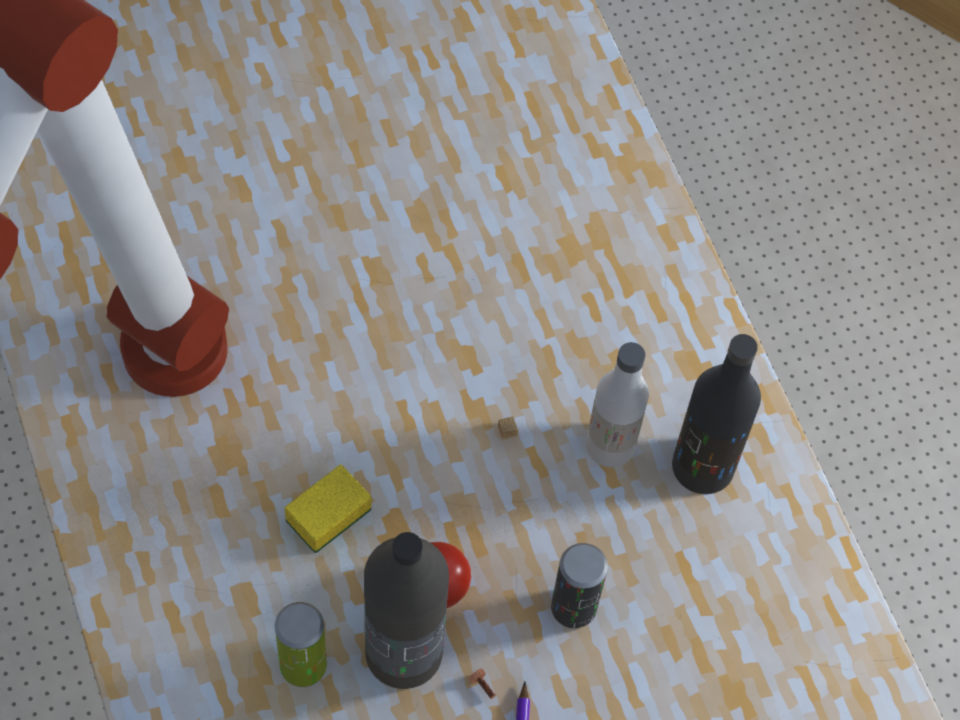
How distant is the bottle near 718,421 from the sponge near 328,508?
1.5 feet
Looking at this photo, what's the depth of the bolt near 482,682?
7.4 feet
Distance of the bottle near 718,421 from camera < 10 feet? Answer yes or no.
yes
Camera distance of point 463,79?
8.7 feet
